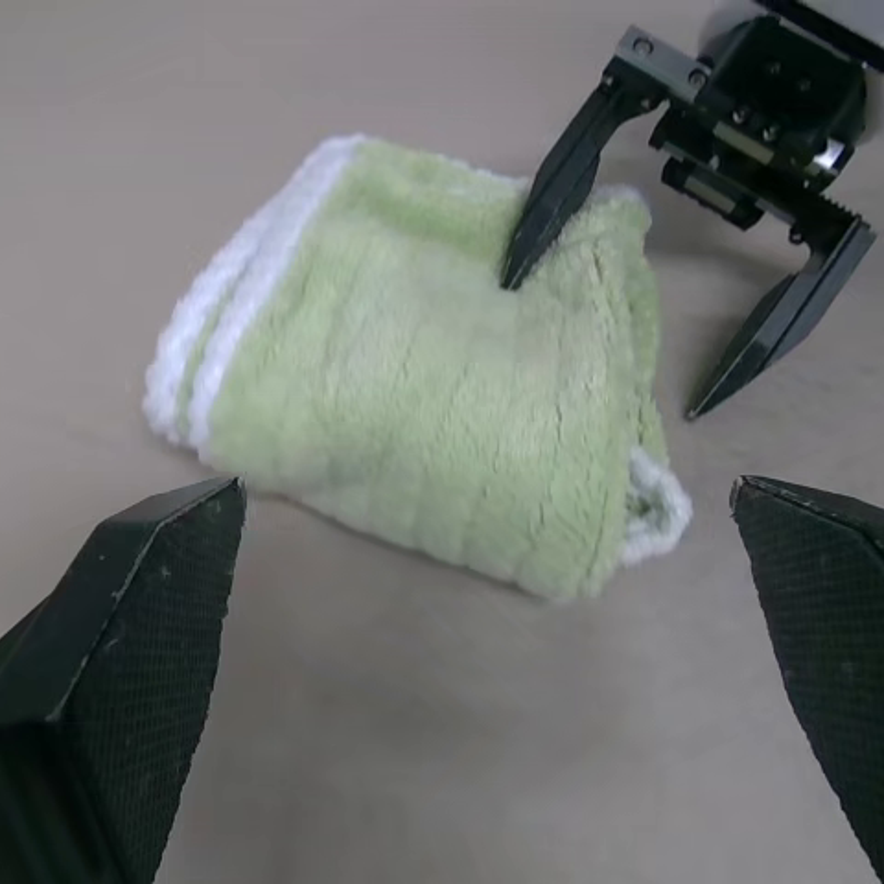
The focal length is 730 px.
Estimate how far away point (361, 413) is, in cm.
17.8
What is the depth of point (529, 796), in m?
0.166
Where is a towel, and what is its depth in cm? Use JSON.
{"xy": [348, 363], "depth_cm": 18.3}
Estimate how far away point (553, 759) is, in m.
0.171
